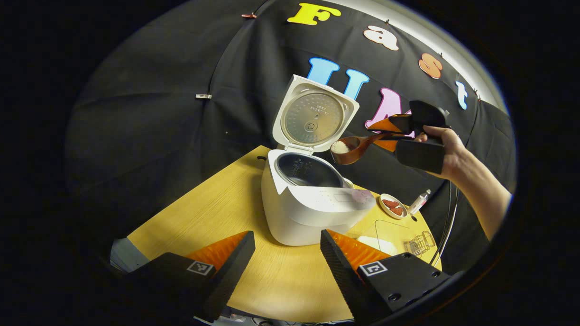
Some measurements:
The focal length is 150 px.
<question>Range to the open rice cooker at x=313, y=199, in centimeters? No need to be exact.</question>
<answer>25 cm</answer>
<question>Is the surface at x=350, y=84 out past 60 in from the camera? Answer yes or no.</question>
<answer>no</answer>
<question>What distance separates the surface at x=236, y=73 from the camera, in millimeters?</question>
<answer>691 mm</answer>
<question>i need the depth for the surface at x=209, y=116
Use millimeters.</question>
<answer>771 mm</answer>
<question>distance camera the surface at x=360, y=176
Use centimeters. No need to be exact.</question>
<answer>86 cm</answer>
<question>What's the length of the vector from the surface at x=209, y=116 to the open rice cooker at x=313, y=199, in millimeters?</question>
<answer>833 mm</answer>
